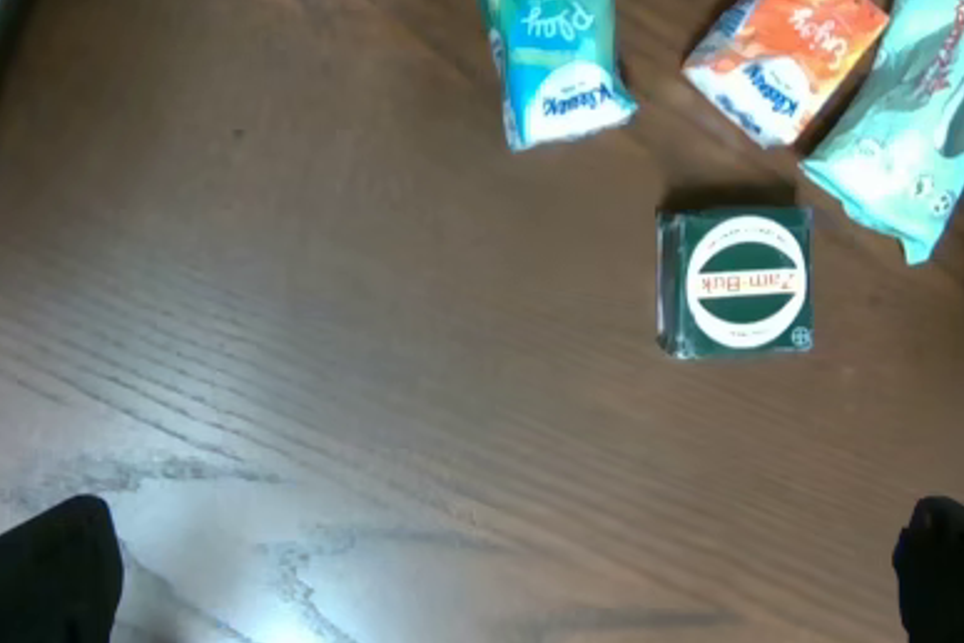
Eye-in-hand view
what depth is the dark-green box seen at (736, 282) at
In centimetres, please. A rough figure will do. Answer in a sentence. From the viewpoint of this photo, the dark-green box seen at (736, 282) is 34 cm away.
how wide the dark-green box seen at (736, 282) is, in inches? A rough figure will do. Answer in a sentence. The dark-green box seen at (736, 282) is approximately 3 in in width.
